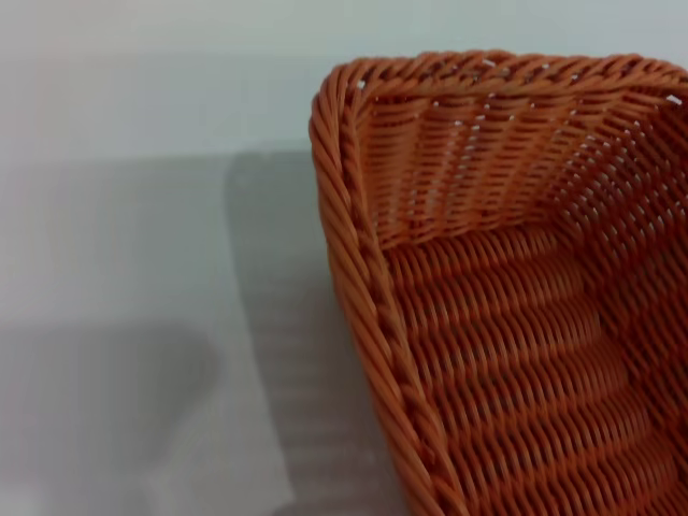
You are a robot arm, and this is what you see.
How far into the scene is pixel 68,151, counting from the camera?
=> 28.7 cm
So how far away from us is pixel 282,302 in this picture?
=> 28.9 cm
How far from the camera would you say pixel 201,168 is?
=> 30.6 cm
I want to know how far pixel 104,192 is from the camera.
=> 28.4 cm
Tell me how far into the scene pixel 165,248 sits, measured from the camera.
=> 28.1 cm
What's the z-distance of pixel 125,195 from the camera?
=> 28.6 cm
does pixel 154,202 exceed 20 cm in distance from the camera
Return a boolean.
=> True
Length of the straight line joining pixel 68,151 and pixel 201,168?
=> 5.7 cm
